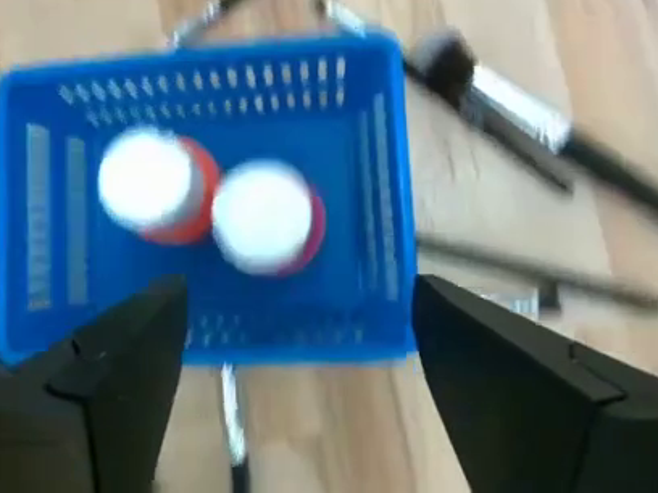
**What lateral offset do the fingertips have to make up to be aligned with the blue square rack located at x=44, y=187, in metres? It may not be in the frame, in which case answer 'not visible'.**
left: 0.100m

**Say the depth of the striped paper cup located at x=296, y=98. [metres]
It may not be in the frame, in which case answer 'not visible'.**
not visible

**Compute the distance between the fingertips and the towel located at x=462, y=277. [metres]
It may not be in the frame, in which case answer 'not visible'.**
not visible

